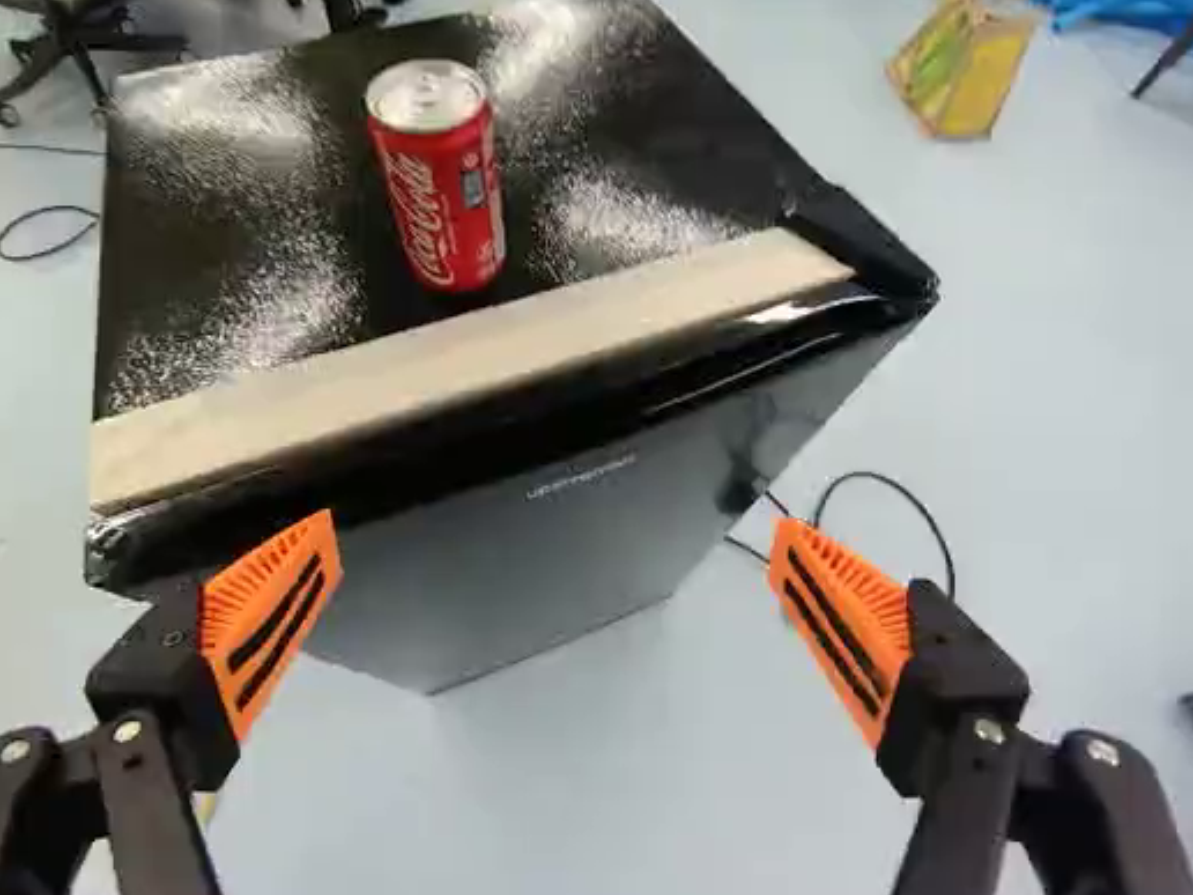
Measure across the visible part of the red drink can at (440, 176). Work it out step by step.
Physical size ≈ 5.5 cm
Opposite edges: (385, 181), (498, 171)
Size in pixels = √((498 - 385)² + (181 - 171)²) = 113 px
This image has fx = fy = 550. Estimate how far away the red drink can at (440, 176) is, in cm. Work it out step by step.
Distance = focal length · physical size / size in pixels = 550 · 5.5 / 113 = 26.8 cm
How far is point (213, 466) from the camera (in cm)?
27.8
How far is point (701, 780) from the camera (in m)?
0.88
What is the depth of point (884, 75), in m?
1.95
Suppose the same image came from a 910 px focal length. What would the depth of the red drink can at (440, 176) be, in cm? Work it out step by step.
Distance = focal length · physical size / size in pixels = 910 · 5.5 / 113 = 44.3 cm
